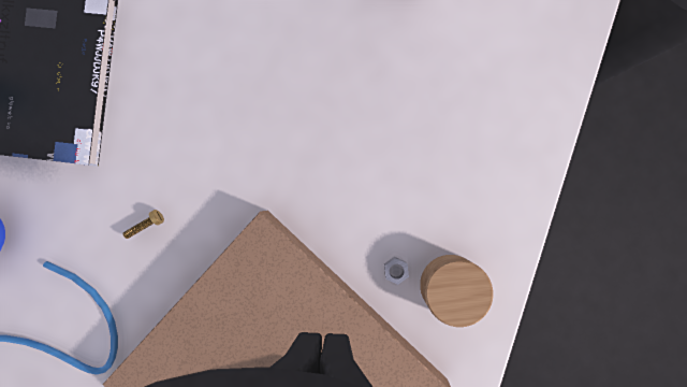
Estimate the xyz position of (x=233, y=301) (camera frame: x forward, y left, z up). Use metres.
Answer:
(0.258, 0.074, -0.073)

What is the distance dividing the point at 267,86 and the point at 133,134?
0.354ft

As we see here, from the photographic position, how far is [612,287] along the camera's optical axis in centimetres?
114.3

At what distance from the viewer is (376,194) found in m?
0.276

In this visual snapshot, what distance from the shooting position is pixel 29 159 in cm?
29.1

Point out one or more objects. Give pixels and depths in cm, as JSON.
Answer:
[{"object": "nut", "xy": [402, 275], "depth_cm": 26.9}, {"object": "box", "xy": [268, 316], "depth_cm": 25.6}, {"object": "bolt", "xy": [143, 225], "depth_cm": 27.7}, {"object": "cylinder", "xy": [456, 290], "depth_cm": 24.7}]

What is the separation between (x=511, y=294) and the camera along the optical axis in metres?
0.270

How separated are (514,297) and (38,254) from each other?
0.355 m

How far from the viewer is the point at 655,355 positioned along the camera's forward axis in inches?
44.63

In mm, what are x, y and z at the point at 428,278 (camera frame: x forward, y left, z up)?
(249, -56, -56)

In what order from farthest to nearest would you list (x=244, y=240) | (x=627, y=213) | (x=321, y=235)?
(x=627, y=213) > (x=321, y=235) > (x=244, y=240)

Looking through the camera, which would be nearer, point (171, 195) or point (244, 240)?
point (244, 240)

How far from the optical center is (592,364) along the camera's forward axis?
1.143 metres

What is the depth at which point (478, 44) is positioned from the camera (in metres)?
0.274

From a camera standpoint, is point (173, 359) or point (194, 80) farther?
point (194, 80)

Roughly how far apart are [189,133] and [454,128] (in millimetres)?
195

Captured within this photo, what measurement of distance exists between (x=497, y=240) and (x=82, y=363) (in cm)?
31.8

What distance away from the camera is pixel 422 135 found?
27.5 cm
